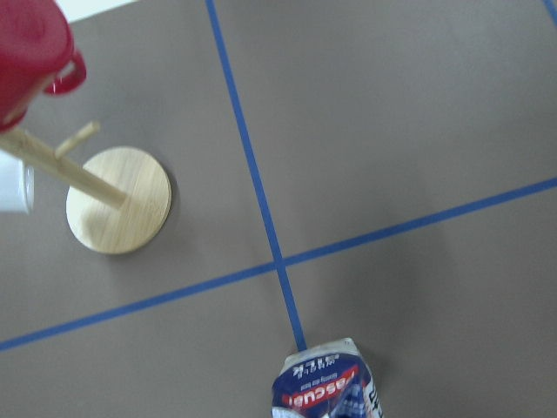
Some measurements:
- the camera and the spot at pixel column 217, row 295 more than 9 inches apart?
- yes
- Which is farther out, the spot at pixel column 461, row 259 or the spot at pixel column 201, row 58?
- Of the spot at pixel column 461, row 259 and the spot at pixel column 201, row 58, the one with the larger depth is the spot at pixel column 201, row 58.
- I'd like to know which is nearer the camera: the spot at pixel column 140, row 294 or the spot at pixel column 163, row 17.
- Between the spot at pixel column 163, row 17 and the spot at pixel column 140, row 294, the nearer to the camera turns out to be the spot at pixel column 140, row 294.
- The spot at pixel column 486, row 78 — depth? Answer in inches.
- Looking through the camera, the spot at pixel column 486, row 78 is about 19.9 inches away.
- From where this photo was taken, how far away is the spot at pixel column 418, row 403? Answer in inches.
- In this image, the depth of the spot at pixel column 418, row 403 is roughly 16.4 inches.
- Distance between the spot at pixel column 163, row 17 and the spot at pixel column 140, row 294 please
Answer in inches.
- The segment joining the spot at pixel column 163, row 17 and the spot at pixel column 140, row 294 has a length of 15.4 inches.
